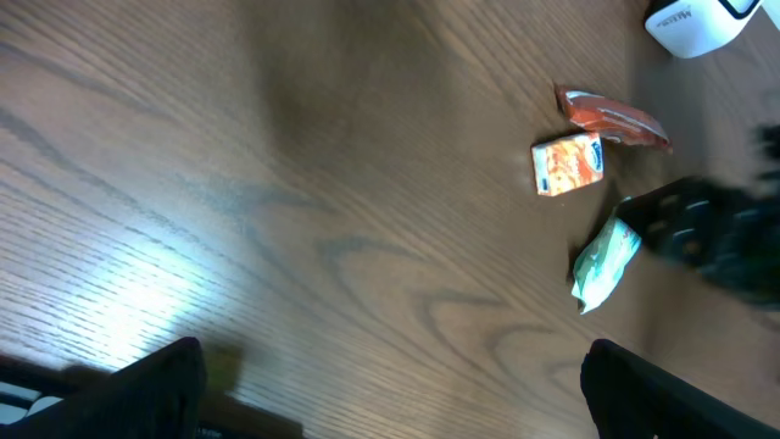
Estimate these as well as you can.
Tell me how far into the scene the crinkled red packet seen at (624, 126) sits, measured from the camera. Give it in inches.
17 in
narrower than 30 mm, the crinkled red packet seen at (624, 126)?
nope
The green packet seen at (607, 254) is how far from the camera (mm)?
439 mm
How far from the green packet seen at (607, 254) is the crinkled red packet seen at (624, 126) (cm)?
14 cm
